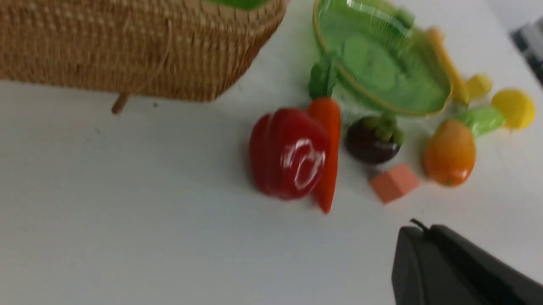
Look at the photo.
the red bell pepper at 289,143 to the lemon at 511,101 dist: 507 mm.
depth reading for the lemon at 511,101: 658 mm.
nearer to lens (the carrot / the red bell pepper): The red bell pepper.
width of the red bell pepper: 77 mm.
